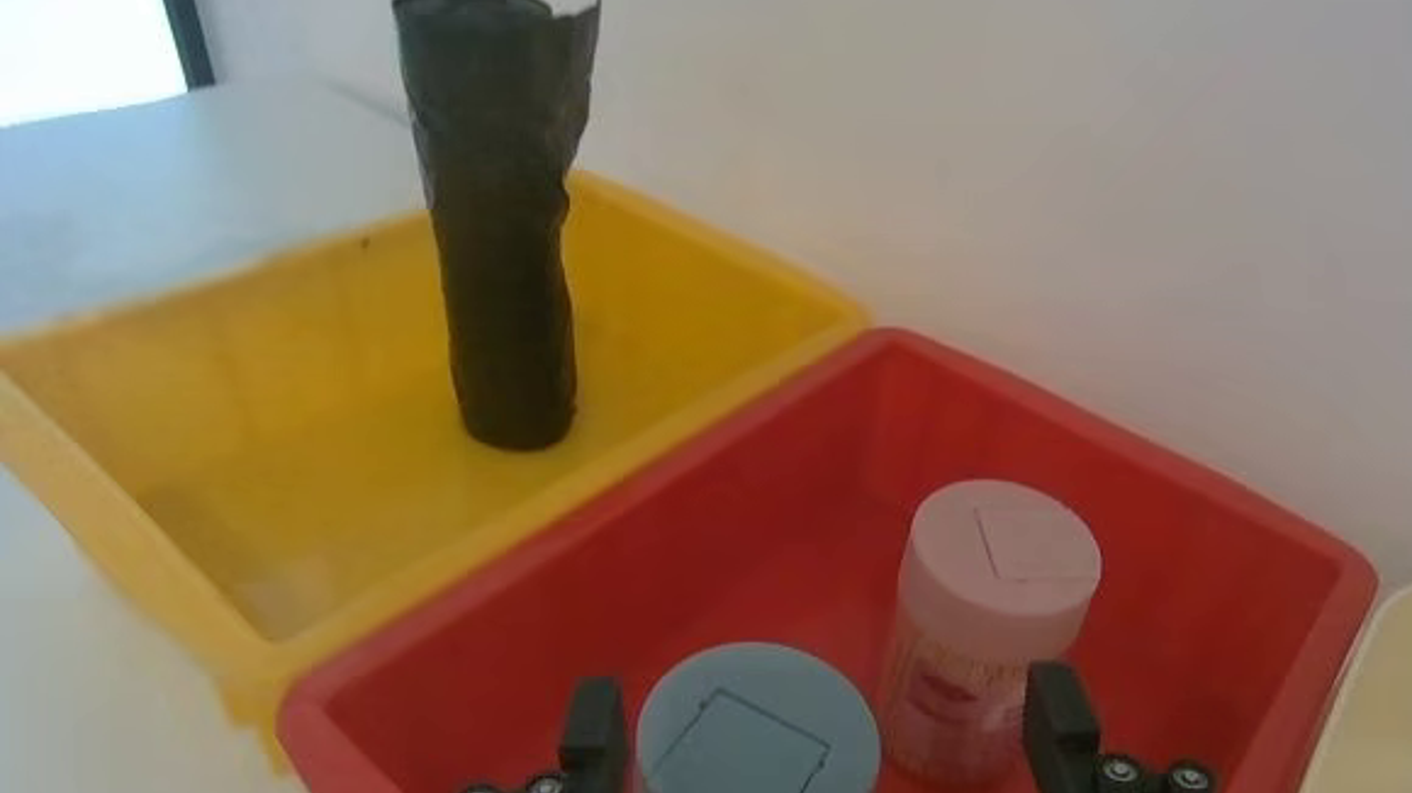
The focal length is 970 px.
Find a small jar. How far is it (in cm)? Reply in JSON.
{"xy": [999, 577], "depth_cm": 24.0}
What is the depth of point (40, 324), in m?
0.305
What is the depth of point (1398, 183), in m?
0.296
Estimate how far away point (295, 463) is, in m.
0.364
